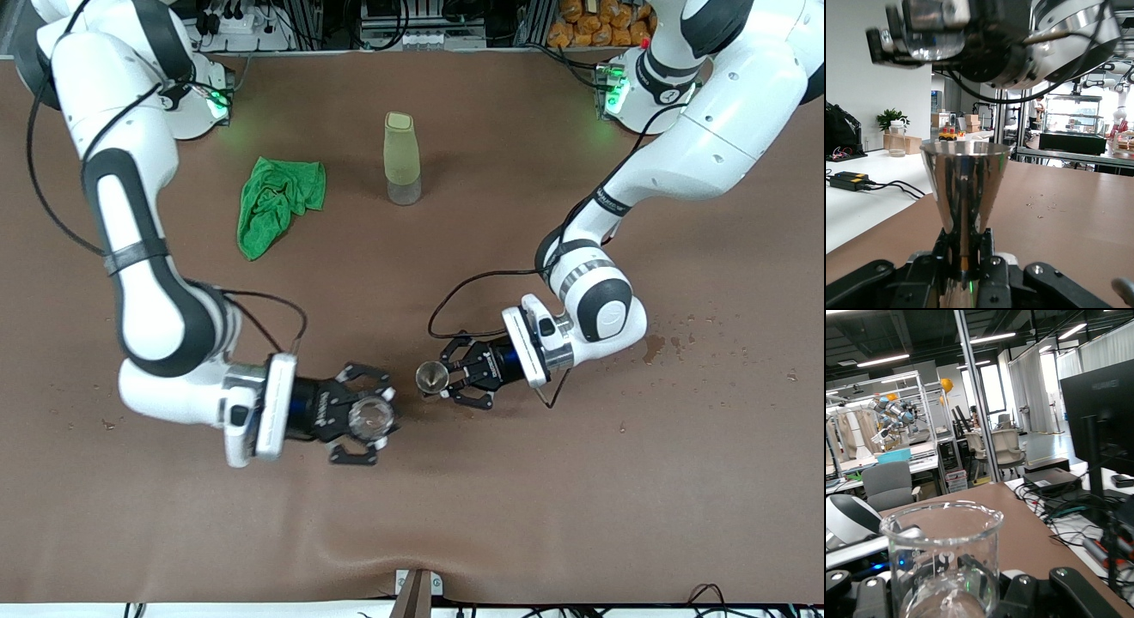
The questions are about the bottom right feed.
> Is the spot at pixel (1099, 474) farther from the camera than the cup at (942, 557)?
Yes
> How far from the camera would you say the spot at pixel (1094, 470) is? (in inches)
28.7 inches
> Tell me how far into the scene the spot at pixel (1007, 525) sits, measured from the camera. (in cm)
87.1 centimetres
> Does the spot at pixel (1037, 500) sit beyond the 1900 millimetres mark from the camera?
No
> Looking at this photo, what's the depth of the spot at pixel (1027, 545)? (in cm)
72.8 centimetres
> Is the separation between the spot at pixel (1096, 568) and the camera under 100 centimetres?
Yes
